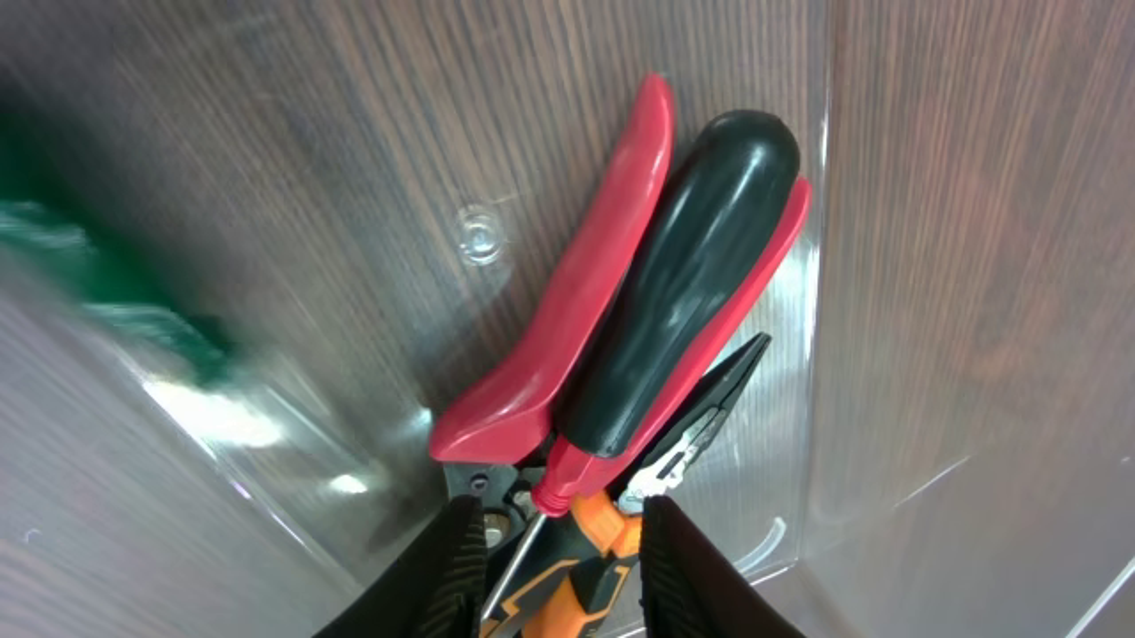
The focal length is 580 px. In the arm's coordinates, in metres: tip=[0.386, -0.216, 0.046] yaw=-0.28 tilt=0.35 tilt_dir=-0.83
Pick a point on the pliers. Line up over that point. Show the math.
Pliers: at (545, 435)
Going straight down, the gripper lands at: (517, 385)
Gap right in the picture ≈ 0.005 m
Gap up in the picture ≈ -0.015 m
Picture right, in the arm's axes = (cos(yaw), sin(yaw)) = (cos(-0.28), sin(-0.28)) = (0.961, -0.276)
Picture up, in the arm's axes = (-sin(yaw), cos(yaw)) = (0.276, 0.961)
Move = gap right × picture right + gap up × picture up = 0.005 × (0.961, -0.276) + (-0.015) × (0.276, 0.961) = (0.001, -0.016) m
New position = tip + move = (0.386, -0.216) + (0.001, -0.016) = (0.387, -0.232) m
Distance to move = √(0.001² + (-0.016)²) = 0.016 m
Lined up to begin with (within 0.02 m)? 0.016 < 0.02, so yes
